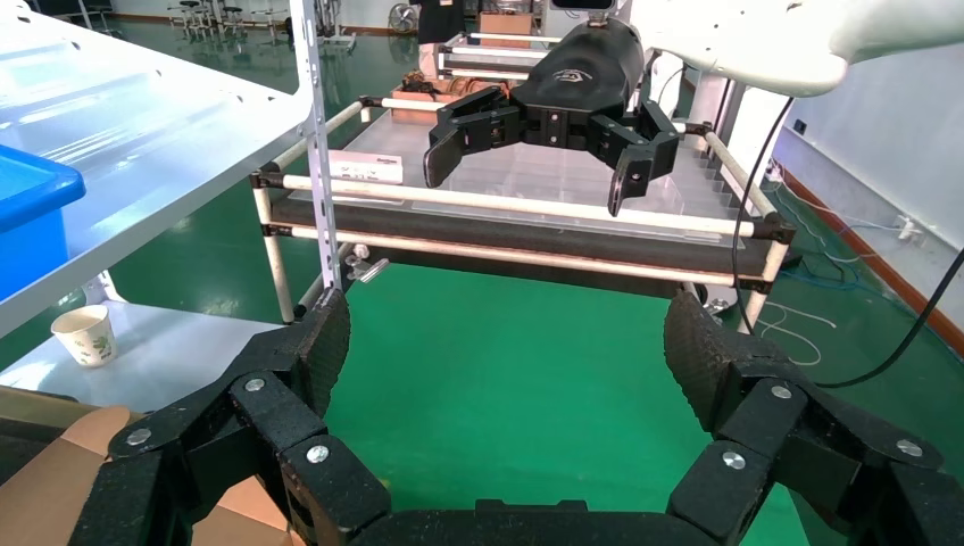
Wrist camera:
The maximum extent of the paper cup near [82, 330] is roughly 9.1 cm.
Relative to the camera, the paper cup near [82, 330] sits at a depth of 72.1 cm.
